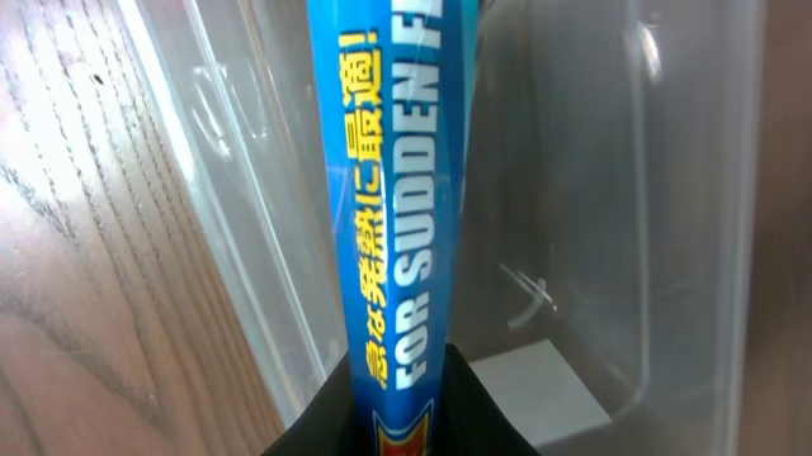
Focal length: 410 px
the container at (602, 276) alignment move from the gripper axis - 11.1 centimetres to the right; 5.0 centimetres down
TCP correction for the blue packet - 0.0 centimetres to the left; 3.4 centimetres up
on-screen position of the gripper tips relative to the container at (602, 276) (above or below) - below
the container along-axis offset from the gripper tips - 12.6 centimetres
